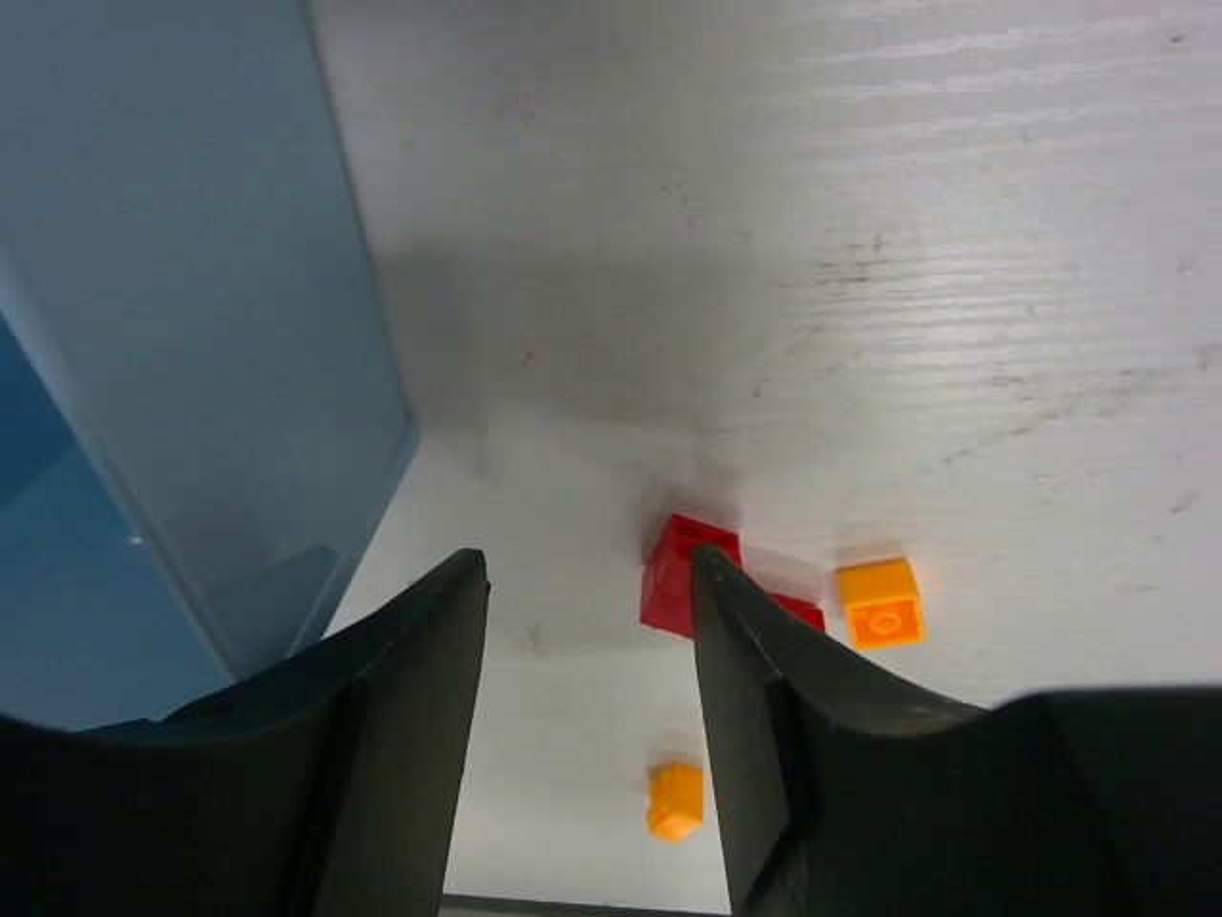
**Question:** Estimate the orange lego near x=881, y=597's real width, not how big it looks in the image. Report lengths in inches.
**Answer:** Best guess: 0.6 in.

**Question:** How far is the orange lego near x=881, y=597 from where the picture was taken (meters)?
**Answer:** I'd say 0.160 m.

